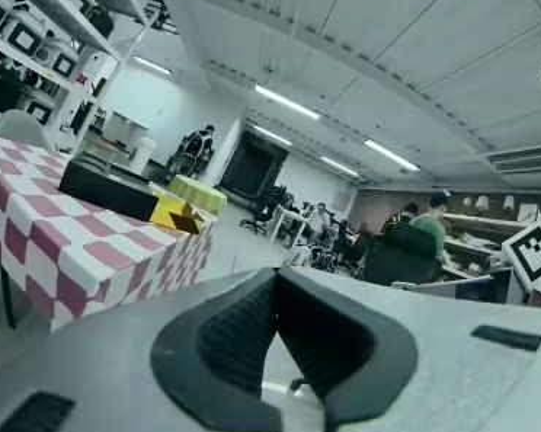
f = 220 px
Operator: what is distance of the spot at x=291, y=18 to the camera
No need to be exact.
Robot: 1.9 metres
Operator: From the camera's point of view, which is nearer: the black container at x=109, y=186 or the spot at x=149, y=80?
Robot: The black container at x=109, y=186
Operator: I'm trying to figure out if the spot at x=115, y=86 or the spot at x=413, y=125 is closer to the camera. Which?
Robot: The spot at x=413, y=125
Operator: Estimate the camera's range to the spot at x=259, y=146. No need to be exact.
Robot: 5.4 metres
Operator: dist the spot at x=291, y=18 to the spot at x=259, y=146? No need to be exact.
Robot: 3.6 metres
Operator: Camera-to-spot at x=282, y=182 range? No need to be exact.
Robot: 5.4 metres
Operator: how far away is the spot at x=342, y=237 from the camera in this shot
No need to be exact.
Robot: 5.4 metres
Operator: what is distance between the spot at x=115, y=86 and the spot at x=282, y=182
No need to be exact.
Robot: 5.0 metres
